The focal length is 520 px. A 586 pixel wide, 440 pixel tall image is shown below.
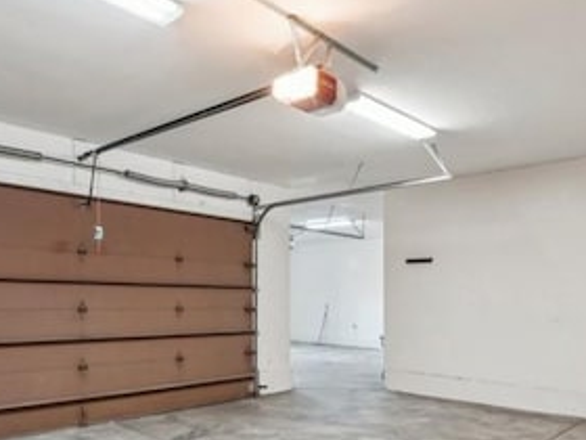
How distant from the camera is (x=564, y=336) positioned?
5.59 metres

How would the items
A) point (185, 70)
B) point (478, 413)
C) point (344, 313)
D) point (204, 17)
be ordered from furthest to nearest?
point (344, 313), point (478, 413), point (185, 70), point (204, 17)

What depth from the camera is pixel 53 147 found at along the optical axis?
17.0 ft

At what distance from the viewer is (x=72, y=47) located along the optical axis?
3.34m

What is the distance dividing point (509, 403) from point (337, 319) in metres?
7.30

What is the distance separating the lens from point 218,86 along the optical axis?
12.9ft

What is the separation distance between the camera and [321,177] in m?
6.84

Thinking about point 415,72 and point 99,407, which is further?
point 99,407

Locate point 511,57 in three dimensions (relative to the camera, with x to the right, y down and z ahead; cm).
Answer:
(138, -101, 344)

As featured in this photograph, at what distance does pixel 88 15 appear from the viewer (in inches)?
117

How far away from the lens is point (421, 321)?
22.2ft

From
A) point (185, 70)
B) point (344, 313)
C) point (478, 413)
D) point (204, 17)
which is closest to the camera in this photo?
point (204, 17)

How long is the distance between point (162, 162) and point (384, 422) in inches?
147

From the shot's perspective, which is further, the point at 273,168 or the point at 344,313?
the point at 344,313

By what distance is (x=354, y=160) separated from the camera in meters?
5.95

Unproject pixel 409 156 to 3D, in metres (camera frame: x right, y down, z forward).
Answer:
(1.26, -0.67, 5.80)

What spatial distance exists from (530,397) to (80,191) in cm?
533

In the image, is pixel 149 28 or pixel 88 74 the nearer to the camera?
pixel 149 28

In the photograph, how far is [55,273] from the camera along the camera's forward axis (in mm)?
5037

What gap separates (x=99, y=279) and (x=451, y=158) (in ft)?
13.0

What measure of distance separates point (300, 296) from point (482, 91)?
10.6 meters

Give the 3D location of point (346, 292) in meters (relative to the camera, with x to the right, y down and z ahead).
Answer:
(1.33, 1.85, 12.98)

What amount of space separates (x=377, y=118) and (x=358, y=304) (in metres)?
8.75
